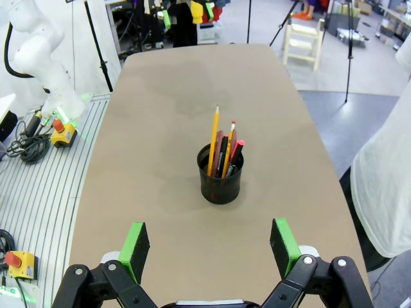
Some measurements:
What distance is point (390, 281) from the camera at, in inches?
I'd estimate 41.3 in.
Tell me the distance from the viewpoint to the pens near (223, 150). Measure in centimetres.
The camera is 42.9 cm from the pens near (223, 150).
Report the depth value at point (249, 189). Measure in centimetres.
Maybe 48.2 cm.
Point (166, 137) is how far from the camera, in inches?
I'd estimate 23.0 in.
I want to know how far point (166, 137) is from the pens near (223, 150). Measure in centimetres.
About 20.8 cm.
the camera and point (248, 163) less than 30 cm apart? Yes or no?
no
